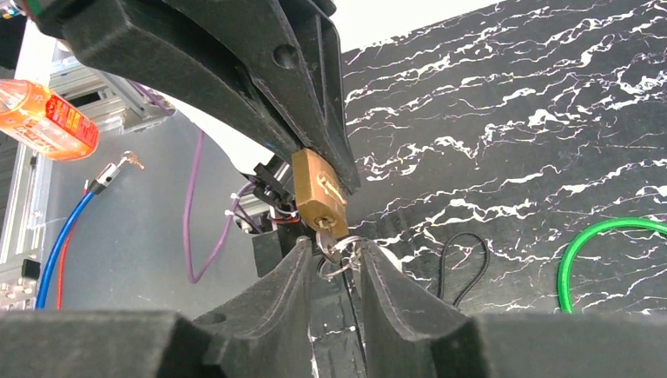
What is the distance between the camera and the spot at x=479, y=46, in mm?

658 mm

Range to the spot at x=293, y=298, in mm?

90 mm

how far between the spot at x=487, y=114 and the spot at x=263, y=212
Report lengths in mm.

389 mm

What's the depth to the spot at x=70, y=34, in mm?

102 mm

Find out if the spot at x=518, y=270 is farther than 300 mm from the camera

yes

